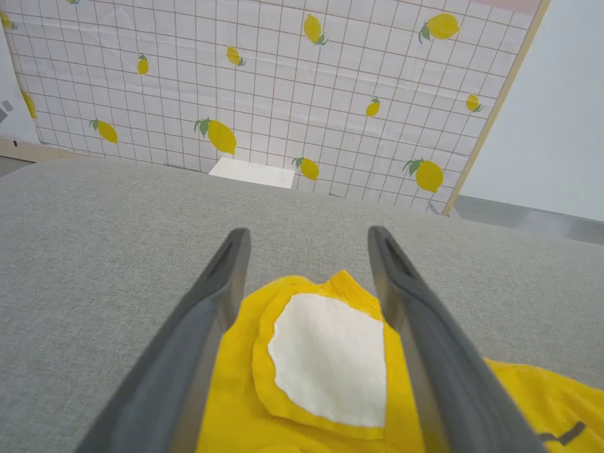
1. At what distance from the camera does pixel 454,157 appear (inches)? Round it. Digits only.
33
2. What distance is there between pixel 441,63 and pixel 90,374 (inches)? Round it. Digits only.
33
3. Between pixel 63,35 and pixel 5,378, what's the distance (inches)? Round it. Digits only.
36
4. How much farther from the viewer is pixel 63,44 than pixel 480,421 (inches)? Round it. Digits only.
27
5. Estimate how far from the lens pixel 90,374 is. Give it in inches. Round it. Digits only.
7
